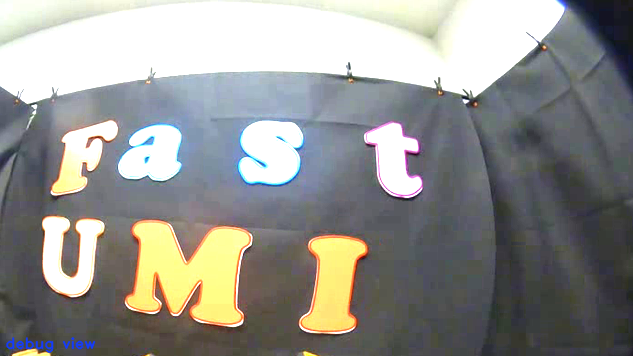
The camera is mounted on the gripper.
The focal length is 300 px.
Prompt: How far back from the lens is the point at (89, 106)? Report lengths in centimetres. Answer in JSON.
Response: {"result_cm": 91.6}

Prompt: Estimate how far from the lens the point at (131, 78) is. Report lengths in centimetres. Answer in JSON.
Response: {"result_cm": 103.2}

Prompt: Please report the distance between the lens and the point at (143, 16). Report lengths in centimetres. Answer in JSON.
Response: {"result_cm": 122.5}

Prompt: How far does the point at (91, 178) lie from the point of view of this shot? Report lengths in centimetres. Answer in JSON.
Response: {"result_cm": 79.3}

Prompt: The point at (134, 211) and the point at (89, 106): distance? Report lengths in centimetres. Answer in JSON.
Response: {"result_cm": 60.0}

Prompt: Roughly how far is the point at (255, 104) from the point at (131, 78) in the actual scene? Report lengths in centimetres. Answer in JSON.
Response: {"result_cm": 59.8}

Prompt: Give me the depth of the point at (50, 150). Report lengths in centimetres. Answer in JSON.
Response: {"result_cm": 82.3}

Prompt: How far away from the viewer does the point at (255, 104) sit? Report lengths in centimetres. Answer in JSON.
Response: {"result_cm": 94.1}

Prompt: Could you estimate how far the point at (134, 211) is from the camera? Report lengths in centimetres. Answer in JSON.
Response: {"result_cm": 75.7}

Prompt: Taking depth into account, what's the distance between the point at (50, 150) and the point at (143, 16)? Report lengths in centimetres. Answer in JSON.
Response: {"result_cm": 101.1}

